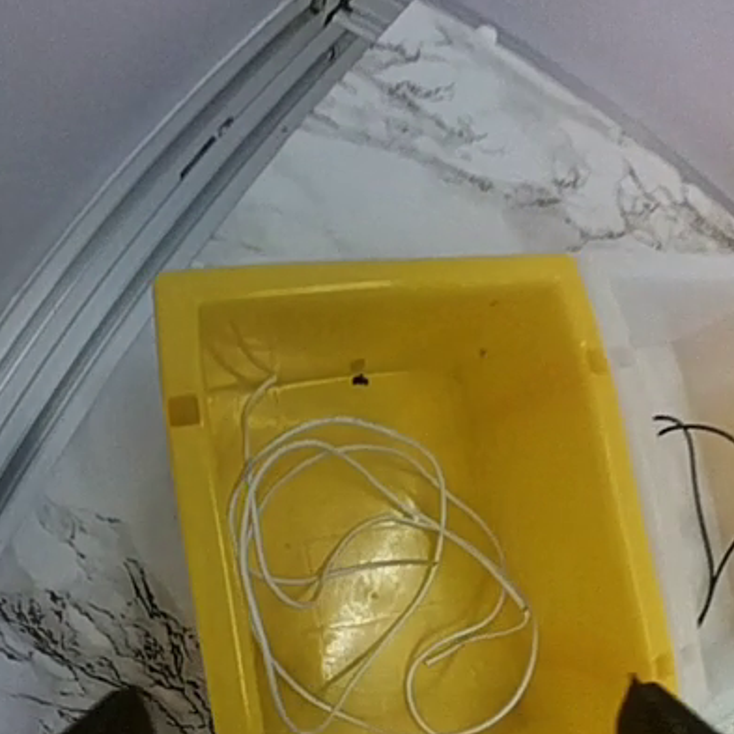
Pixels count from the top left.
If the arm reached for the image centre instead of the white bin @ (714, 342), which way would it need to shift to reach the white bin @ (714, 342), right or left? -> Right.
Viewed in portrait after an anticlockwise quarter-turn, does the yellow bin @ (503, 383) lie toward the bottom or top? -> Top.
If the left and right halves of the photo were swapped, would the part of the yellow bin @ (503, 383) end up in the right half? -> No.
